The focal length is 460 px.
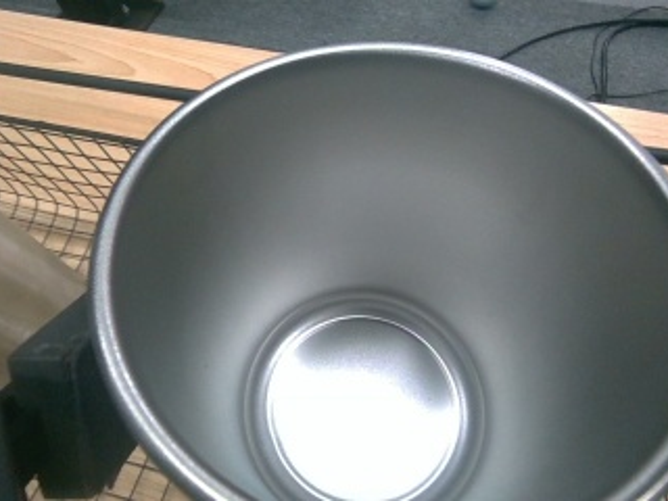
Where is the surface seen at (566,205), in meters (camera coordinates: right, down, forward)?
(0.045, -0.009, 0.088)

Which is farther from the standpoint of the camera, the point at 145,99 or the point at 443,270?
the point at 145,99

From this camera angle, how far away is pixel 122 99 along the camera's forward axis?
0.30m

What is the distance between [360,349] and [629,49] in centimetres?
146.0

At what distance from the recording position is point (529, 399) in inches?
3.74

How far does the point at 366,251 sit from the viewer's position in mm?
119

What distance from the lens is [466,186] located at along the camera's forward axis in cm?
9.9

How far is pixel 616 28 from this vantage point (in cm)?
125.2

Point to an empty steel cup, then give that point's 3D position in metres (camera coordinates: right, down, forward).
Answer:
[366,259], at (0.009, 0.003, 0.120)

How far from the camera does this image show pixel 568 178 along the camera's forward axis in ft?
0.28

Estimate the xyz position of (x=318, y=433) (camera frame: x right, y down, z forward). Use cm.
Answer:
(-0.4, 4.6, 11.3)

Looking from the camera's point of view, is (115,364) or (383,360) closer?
(115,364)

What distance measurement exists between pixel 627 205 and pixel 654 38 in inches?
60.10

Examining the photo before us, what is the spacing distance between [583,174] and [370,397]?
0.07 meters

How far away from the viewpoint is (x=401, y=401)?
11.7 cm

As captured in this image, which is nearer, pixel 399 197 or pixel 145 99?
pixel 399 197

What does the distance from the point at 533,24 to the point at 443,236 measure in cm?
144.0

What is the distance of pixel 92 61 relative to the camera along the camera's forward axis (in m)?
0.32
